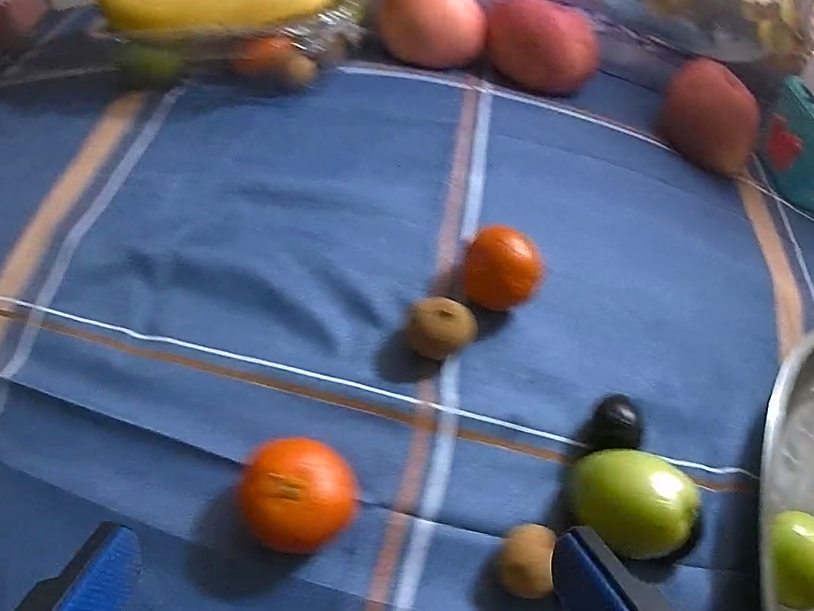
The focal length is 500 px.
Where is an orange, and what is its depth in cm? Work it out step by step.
Location: (297, 495)
Opposite edges: (252, 537), (336, 453)
Size in the image = √((336 - 252)² + (537 - 453)²) = 119 px
Actual size ≈ 3.9 cm
Distance from the camera = focal length × actual size / size in the image = 500 × 3.9 / 119 = 16.4 cm
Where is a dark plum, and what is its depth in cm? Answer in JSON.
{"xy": [617, 422], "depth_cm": 16.8}
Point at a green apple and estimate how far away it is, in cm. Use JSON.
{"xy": [633, 503], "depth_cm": 13.8}
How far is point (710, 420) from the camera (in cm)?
18.4
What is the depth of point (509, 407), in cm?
19.2
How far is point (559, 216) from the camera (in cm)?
22.9
